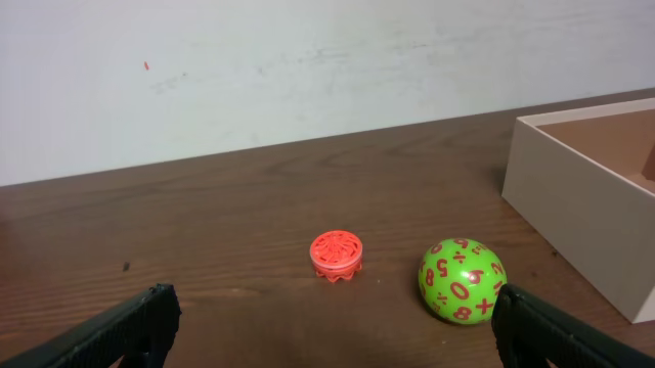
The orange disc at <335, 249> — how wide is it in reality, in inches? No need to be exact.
Around 2 inches

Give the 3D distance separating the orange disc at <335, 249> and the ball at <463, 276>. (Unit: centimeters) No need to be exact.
Around 12 centimeters

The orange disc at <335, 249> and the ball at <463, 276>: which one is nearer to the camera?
The ball

